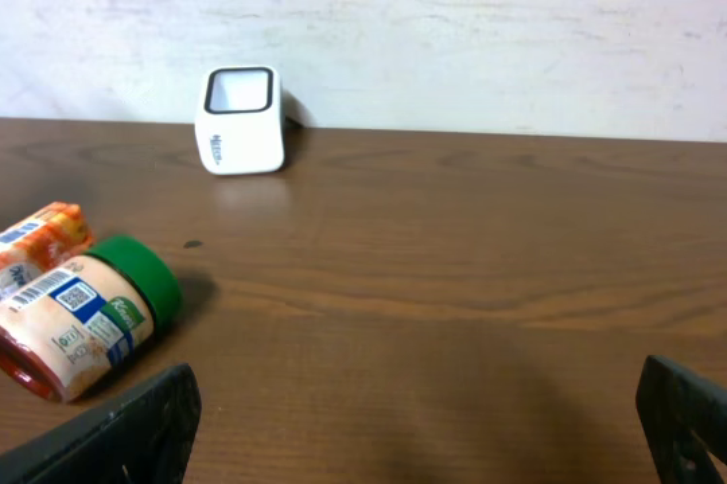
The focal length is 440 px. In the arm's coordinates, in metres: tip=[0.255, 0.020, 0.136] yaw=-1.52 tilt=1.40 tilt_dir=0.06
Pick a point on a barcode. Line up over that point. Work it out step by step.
Barcode: pixel (59, 276)
Where the gripper would land: below the image
Error right in the image ≈ -0.196 m
Error up in the image ≈ 0.126 m
Image right, in the arm's axes = (cos(yaw), sin(yaw)) = (cos(-1.52), sin(-1.52)) = (0.051, -0.999)
Image up, in the arm's axes = (-sin(yaw), cos(yaw)) = (0.999, 0.051)
Move = error right * image right + error up * image up = -0.196 * (0.051, -0.999) + 0.126 * (0.999, 0.051) = (0.116, 0.202) m
Goal = tip + move = (0.255, 0.020) + (0.116, 0.202) = (0.371, 0.222) m
Length of the move = sqrt(0.116^2 + 0.202^2) = 0.233 m
Lined up to begin with (within 0.02 m)? 0.233 >= 0.02, so no
